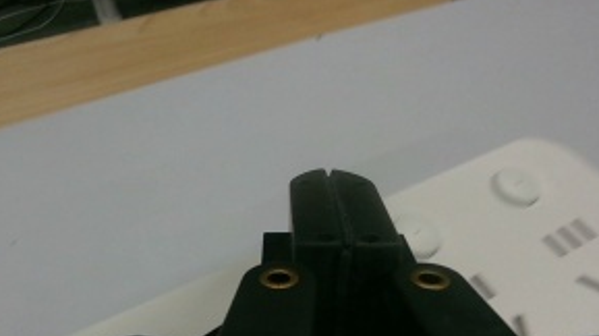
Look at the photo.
- To lose sight of the power strip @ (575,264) as quickly as possible by panning, which way should the camera go, right or left?
1: right 2: left
- 2: left
- Starting at the middle of the photo, does the path to the power strip head towards or away from the left border?
1: away from 2: towards
- 1: away from
